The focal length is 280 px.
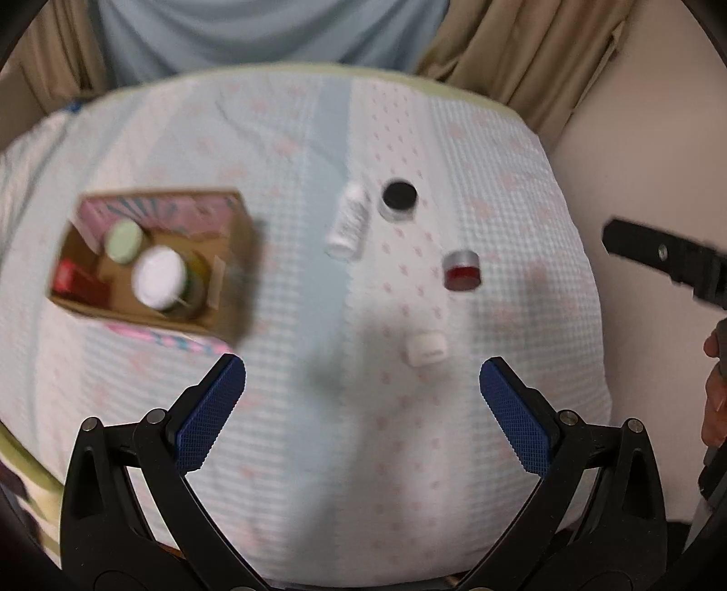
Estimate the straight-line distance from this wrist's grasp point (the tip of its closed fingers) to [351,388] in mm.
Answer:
220

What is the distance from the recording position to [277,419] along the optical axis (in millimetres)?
300

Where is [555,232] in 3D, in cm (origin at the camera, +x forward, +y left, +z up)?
(47.8, -40.5, 10.8)

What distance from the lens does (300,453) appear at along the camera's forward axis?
286 millimetres

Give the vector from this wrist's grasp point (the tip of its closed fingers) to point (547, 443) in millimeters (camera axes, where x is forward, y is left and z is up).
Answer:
(-73, -54, -11)

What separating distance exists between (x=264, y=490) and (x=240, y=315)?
0.23 m

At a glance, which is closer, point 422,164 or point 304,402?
point 304,402

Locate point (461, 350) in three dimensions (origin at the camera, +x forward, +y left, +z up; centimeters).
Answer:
(36.2, -13.7, -9.3)

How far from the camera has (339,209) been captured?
1.296 feet

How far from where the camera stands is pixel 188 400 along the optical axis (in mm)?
73

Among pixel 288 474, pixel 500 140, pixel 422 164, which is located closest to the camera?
pixel 288 474

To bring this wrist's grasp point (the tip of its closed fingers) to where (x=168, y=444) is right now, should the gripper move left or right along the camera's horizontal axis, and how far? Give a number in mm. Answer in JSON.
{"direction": "left", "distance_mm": 57}

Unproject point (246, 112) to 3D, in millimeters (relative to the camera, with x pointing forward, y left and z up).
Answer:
(502, 260, 382)

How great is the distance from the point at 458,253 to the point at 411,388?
0.649ft

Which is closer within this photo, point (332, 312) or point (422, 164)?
point (332, 312)

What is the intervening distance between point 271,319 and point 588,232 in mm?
805

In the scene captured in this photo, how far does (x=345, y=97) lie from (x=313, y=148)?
20.1cm

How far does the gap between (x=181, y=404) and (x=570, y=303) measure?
1.841ft

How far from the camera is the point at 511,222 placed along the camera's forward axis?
46.5 cm

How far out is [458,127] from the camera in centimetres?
55.8

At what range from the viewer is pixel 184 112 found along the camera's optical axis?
491mm

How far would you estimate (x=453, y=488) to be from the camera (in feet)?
0.93

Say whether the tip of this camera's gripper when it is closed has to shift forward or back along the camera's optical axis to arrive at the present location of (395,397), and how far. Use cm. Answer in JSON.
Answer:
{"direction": "forward", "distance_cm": 19.8}

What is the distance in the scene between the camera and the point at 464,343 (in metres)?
0.37

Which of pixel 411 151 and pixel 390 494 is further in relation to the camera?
pixel 411 151

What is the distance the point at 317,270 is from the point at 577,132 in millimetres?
863

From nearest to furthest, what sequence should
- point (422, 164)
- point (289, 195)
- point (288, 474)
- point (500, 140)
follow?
point (288, 474), point (289, 195), point (422, 164), point (500, 140)
